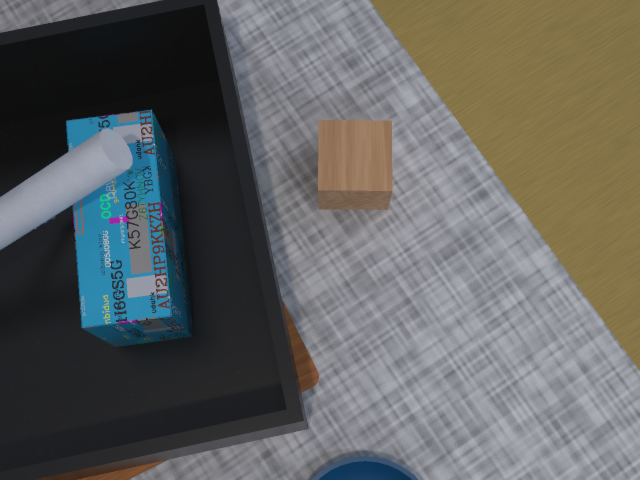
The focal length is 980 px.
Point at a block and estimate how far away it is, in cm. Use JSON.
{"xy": [355, 164], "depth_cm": 63.8}
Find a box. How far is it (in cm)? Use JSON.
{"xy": [132, 239], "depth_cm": 57.8}
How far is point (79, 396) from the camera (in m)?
0.650
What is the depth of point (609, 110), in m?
1.430
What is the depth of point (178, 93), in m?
0.698
